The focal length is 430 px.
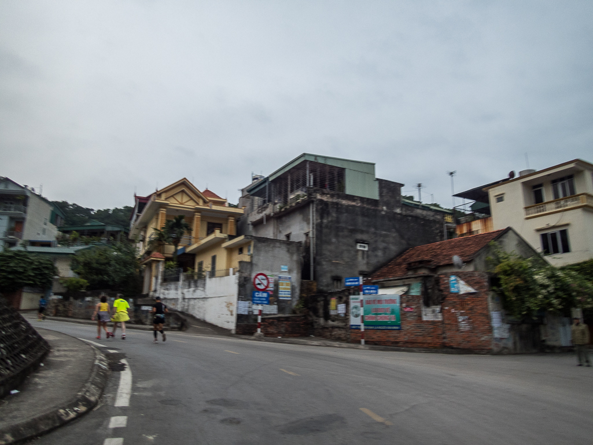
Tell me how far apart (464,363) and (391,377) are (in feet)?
15.4

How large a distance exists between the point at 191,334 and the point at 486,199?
27.9 m

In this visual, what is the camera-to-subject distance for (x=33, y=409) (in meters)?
5.05

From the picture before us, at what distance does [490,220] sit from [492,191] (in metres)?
2.39

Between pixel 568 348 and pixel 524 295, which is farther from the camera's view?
pixel 568 348

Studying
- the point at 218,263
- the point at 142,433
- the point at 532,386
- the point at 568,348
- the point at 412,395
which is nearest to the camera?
the point at 142,433

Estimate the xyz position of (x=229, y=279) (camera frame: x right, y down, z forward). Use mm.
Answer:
(-3883, 3309, 25141)

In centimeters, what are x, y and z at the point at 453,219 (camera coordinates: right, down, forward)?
(1311, -29, 3603)

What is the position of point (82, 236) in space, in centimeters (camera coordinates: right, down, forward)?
(-2409, 163, 4847)

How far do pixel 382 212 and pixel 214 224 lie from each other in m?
16.1

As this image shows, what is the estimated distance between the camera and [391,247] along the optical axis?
3080cm

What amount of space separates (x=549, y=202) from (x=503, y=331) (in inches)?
589

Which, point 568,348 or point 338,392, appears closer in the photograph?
point 338,392

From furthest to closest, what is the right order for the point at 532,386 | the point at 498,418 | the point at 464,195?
the point at 464,195, the point at 532,386, the point at 498,418

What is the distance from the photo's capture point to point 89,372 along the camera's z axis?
7363mm

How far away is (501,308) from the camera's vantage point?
1730 cm

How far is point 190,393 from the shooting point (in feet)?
22.2

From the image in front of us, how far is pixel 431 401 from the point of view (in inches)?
267

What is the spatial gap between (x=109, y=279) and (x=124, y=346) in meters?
23.0

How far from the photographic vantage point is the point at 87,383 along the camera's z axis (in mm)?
6523

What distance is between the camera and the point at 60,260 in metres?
40.5

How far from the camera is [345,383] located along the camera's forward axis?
319 inches

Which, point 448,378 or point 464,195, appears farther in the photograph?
point 464,195
